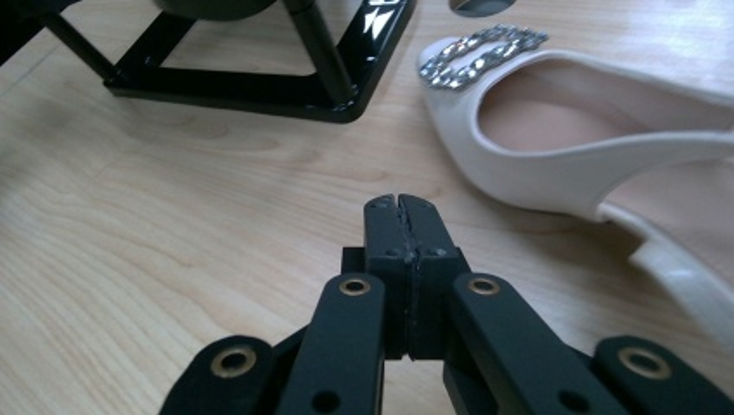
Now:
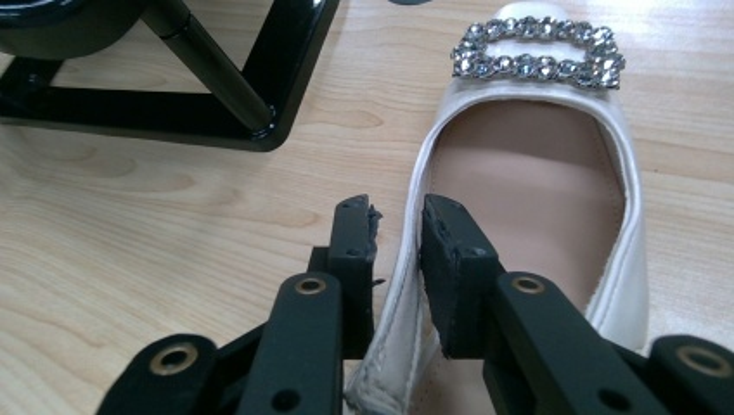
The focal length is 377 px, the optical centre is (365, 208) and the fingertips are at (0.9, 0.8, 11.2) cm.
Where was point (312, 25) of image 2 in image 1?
[390, 29]
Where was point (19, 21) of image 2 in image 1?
out of view
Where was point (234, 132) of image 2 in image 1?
[318, 106]
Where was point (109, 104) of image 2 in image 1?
[212, 81]
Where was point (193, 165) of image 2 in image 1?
[279, 131]
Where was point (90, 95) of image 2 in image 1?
[196, 74]
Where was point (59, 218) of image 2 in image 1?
[160, 169]
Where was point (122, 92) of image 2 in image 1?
[224, 72]
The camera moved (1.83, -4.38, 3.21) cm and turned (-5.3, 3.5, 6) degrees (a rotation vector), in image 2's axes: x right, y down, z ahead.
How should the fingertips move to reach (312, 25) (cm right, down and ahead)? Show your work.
Same point in image 1: (390, 29)
Lens distortion: small
Corrected for the turn = (390, 29) rotated by (5.3, -3.5, -6) degrees = (346, -16)
Disparity in y = -16 − 25 = -41 px
Pixels from centre = -16 − 208 = -224 px
Depth = (focal length × move down − pixels from centre × move ahead) / disparity = (377 × (-4.38) − (-224) × 3.21) / (-41) = (-1651.26 − (-719.04)) / (-41) = -932.22 / (-41) = 22.7 cm
Right of the camera = (x − centre x) × depth / focal length = (312 − 365) × 22.7 / 377 = -3.2 cm
Down from the camera = (y − centre y) × depth / focal length = (25 − 208) × 22.7 / 377 = -11.0 cm
Offset = (right, down, depth) − fingertips = (-3.2, -11.0, 22.7) − (0.9, 0.8, 11.2) = (-4.1, -11.8, 11.5) cm
Between the fingers? no
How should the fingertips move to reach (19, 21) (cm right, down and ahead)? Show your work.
Same point in image 1: out of view, so can't triangulate
Depth ≈ 12.0 cm
Right of the camera = (x − centre x) × depth / focal length = (19 − 365) × 12.0 / 377 = -11.0 cm
Down from the camera = (y − centre y) × depth / focal length = (21 − 208) × 12.0 / 377 = -6.0 cm
Offset = (right, down, depth) − fingertips = (-11.0, -6.0, 12.0) − (0.9, 0.8, 11.2) = (-11.9, -6.8, 0.8) cm
Between the fingers? no
